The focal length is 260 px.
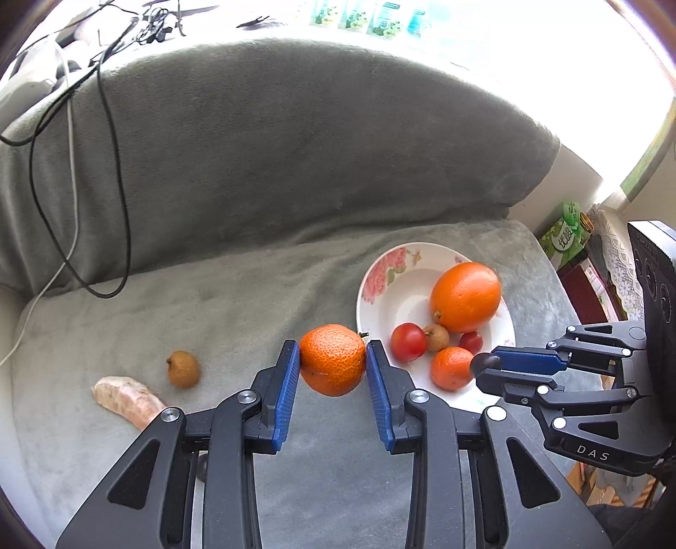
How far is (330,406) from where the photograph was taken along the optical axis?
0.191 meters

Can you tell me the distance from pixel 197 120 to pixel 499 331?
0.330 m

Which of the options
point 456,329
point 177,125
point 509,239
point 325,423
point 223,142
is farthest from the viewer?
point 509,239

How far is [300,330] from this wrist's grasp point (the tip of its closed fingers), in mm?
91

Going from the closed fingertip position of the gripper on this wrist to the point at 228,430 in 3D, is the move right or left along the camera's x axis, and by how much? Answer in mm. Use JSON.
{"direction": "left", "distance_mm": 30}

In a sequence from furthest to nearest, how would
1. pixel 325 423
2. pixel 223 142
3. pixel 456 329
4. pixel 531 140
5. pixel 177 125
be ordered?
pixel 531 140
pixel 456 329
pixel 325 423
pixel 223 142
pixel 177 125

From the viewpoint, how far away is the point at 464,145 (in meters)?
0.235

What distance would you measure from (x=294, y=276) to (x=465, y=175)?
246 mm

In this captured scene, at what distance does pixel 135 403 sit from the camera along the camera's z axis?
137 millimetres

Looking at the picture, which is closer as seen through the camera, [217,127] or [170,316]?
[217,127]

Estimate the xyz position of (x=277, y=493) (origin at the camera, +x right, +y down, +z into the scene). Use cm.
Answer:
(-4.3, 16.2, 14.6)

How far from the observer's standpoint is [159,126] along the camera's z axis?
0.407ft

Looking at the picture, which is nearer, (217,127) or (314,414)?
(217,127)

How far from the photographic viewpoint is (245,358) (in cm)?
19.7

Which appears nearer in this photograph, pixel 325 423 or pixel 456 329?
pixel 325 423

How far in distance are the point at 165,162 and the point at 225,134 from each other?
0.168 ft

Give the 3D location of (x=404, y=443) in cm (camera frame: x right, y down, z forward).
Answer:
(2.2, 4.9, 6.5)

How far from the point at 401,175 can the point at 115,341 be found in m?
0.330

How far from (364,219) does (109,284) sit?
0.297m

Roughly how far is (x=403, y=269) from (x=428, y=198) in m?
0.119

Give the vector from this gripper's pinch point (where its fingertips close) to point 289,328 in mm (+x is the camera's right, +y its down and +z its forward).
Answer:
(-37, 6, 85)

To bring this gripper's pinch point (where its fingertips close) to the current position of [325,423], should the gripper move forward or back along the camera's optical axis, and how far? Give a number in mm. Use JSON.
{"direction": "forward", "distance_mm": 53}

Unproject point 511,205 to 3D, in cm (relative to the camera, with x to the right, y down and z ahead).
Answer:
(32.0, -13.7, 37.5)

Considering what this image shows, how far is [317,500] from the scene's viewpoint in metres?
0.148

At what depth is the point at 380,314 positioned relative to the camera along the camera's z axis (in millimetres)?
223

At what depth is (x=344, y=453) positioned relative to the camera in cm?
17.2

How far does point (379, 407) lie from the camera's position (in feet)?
0.271
